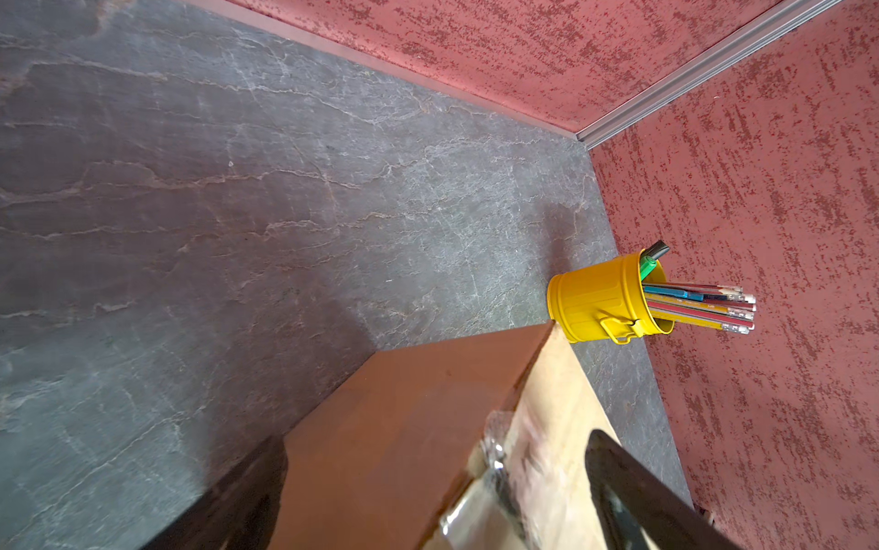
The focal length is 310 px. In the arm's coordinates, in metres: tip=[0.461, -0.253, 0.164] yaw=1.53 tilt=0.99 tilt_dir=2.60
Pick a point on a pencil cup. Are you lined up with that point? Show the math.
Pencil cup: at (596, 302)
Spot straight below the gripper: (301, 423)
Error right in the picture ≈ 0.303 m
Error up in the picture ≈ 0.110 m
Picture right, in the arm's axes = (cos(yaw), sin(yaw)) = (cos(1.53), sin(1.53)) = (0.041, 0.999)
Picture up, in the arm's axes = (-sin(yaw), cos(yaw)) = (-0.999, 0.041)
Move = error right * picture right + error up * picture up = 0.303 * (0.041, 0.999) + 0.110 * (-0.999, 0.041) = (-0.097, 0.307) m
Goal = tip + move = (0.461, -0.253) + (-0.097, 0.307) = (0.364, 0.054) m
Length of the move = sqrt((-0.097)^2 + 0.307^2) = 0.322 m
Lined up (within 0.02 m)? 0.322 >= 0.02, so no
